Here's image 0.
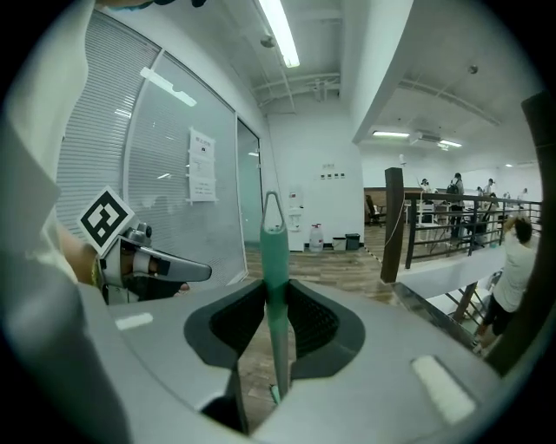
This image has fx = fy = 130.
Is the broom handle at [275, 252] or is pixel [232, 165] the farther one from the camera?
pixel [232, 165]
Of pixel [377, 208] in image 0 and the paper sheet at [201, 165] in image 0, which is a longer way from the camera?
pixel [377, 208] in image 0
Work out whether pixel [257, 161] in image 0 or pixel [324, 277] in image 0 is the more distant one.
pixel [257, 161] in image 0
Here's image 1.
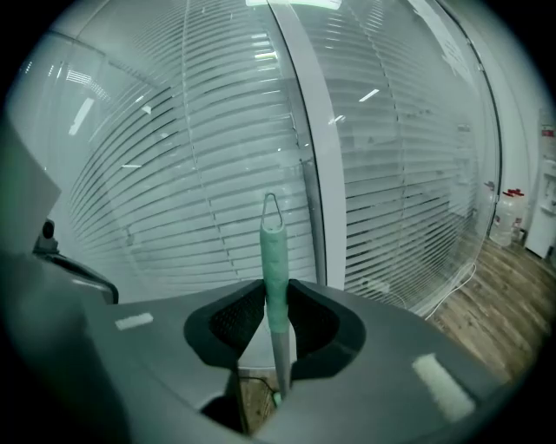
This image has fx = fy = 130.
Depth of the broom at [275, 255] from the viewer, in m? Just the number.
0.10
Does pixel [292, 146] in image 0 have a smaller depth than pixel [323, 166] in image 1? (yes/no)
no
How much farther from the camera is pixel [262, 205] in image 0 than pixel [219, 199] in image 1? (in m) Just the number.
2.49
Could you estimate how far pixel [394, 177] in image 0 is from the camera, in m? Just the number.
1.10
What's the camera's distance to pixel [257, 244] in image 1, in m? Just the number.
0.22
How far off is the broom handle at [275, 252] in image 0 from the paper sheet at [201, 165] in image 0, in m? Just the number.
1.33
